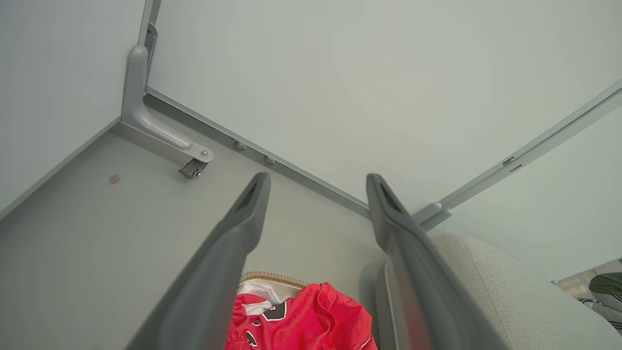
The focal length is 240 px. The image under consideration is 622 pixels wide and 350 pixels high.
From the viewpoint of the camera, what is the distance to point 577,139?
0.638 m

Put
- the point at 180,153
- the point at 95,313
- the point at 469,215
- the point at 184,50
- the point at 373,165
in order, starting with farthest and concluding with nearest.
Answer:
the point at 469,215 → the point at 373,165 → the point at 180,153 → the point at 184,50 → the point at 95,313

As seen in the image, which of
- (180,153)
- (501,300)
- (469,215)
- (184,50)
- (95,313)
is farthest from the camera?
(469,215)

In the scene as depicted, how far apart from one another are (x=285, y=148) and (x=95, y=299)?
1.710 ft

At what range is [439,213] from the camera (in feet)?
2.834

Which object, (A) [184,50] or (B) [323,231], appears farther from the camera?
(B) [323,231]

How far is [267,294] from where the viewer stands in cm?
41.8

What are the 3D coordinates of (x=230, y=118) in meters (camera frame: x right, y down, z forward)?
(-0.228, -0.131, 0.652)

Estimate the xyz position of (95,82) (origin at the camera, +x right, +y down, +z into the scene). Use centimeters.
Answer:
(-35.3, -13.5, 36.4)

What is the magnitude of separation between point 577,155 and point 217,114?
105.8 cm

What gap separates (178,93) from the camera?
1.996 feet

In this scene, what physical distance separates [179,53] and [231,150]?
0.991ft

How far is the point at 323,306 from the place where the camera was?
0.433m

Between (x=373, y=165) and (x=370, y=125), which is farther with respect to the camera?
(x=373, y=165)

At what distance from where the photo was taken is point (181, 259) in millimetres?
475

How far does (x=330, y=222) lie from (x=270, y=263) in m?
0.276

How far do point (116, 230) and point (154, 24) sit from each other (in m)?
0.443

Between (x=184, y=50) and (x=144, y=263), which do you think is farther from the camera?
(x=184, y=50)

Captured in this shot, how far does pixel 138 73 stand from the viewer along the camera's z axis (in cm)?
43.8

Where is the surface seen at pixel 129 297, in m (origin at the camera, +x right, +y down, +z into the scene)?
(-0.318, 0.229, 0.391)

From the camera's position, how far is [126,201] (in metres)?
0.483

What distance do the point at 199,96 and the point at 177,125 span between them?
0.451 feet

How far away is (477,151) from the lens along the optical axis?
689 millimetres
